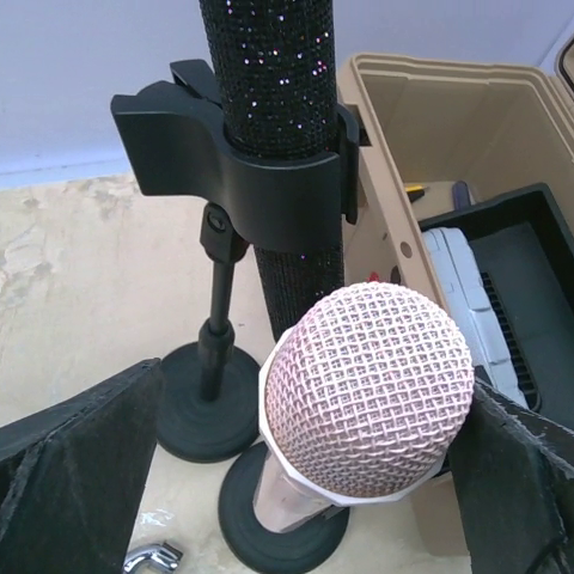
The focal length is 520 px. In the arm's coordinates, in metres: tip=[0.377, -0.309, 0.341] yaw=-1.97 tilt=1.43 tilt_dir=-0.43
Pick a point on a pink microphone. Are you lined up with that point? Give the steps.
Pink microphone: at (365, 377)
Spot straight below the gripper: (301, 375)
Error right in the picture ~ 0.004 m
Error up in the picture ~ -0.021 m
Picture right, in the arm's axes = (cos(yaw), sin(yaw)) = (cos(-1.97), sin(-1.97)) = (-0.389, -0.921)
Picture up, in the arm's axes = (-sin(yaw), cos(yaw)) = (0.921, -0.389)
Move = error right * picture right + error up * picture up = 0.004 * (-0.389, -0.921) + (-0.021) * (0.921, -0.389) = (-0.021, 0.004) m
Goal = tip + move = (0.377, -0.309) + (-0.021, 0.004) = (0.356, -0.305) m
Length of the move = sqrt((-0.021)**2 + 0.004**2) = 0.021 m
Lined up (within 0.02 m)? 0.021 >= 0.02, so no
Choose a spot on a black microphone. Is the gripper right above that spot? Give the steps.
Black microphone: at (270, 35)
Spot straight below the gripper: (301, 375)
Error right in the picture ~ -0.021 m
Error up in the picture ~ 0.076 m
Picture right, in the arm's axes = (cos(yaw), sin(yaw)) = (cos(-1.97), sin(-1.97)) = (-0.389, -0.921)
Picture up, in the arm's axes = (-sin(yaw), cos(yaw)) = (0.921, -0.389)
Move = error right * picture right + error up * picture up = -0.021 * (-0.389, -0.921) + 0.076 * (0.921, -0.389) = (0.078, -0.010) m
Goal = tip + move = (0.377, -0.309) + (0.078, -0.010) = (0.455, -0.319) m
Length of the move = sqrt(0.078**2 + (-0.010)**2) = 0.079 m
Lined up (within 0.02 m)? 0.079 >= 0.02, so no
